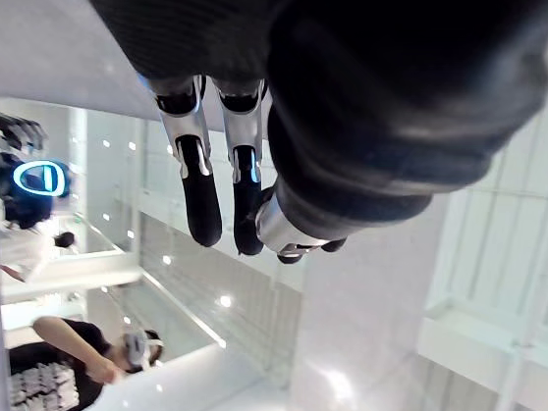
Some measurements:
the surface at [206, 61] observed depth = 88 mm.
the surface at [365, 279] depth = 1004 mm.
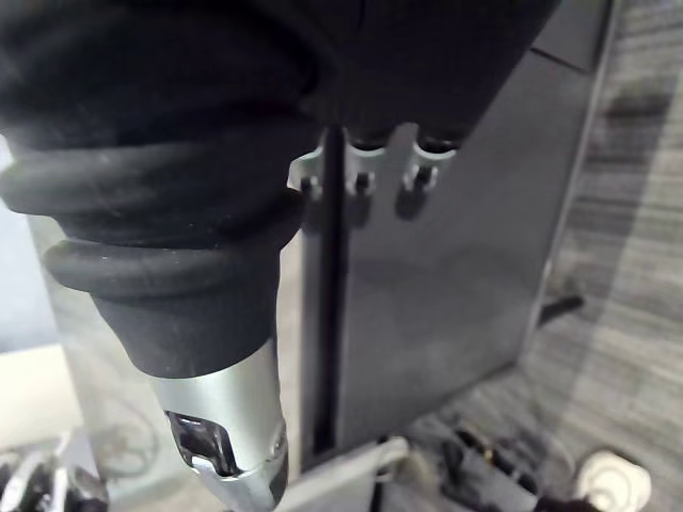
the surface at [240, 436] observed depth = 78 mm.
the surface at [492, 467] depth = 741 mm.
